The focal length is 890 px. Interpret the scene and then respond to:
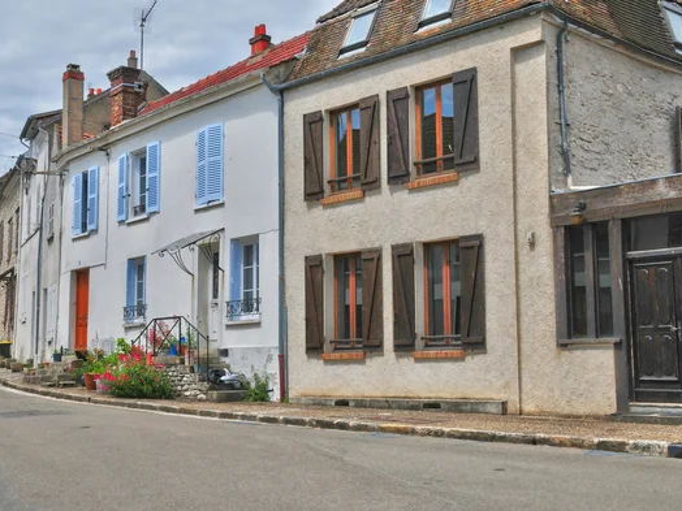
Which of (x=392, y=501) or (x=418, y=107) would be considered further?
(x=418, y=107)

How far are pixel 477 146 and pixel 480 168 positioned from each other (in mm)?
354

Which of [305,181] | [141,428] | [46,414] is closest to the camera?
[141,428]

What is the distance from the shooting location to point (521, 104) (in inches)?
524

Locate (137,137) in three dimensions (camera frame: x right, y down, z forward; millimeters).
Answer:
(-4894, -2846, 21377)

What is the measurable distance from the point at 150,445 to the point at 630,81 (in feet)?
31.7

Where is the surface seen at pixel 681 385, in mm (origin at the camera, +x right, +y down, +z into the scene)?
(4365, 1670, 11525)

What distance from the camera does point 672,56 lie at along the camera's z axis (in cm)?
1520

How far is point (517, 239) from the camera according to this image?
13137mm

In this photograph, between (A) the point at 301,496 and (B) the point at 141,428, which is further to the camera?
(B) the point at 141,428

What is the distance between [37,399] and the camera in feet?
57.2

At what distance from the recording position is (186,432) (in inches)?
437

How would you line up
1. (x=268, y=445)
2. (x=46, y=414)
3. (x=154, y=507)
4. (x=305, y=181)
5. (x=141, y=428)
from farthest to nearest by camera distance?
(x=305, y=181)
(x=46, y=414)
(x=141, y=428)
(x=268, y=445)
(x=154, y=507)

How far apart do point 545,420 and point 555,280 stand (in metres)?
1.99

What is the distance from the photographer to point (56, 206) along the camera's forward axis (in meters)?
25.7

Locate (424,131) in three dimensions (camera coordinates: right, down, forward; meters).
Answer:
(1.38, -2.03, 14.71)

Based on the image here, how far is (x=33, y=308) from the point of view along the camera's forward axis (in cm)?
2852

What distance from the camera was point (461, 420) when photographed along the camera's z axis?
39.4ft

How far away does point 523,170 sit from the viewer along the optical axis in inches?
518

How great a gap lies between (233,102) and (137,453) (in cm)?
1059

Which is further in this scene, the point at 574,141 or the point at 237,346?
the point at 237,346

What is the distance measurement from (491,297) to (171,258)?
8.87 meters

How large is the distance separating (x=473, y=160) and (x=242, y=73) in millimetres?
7275
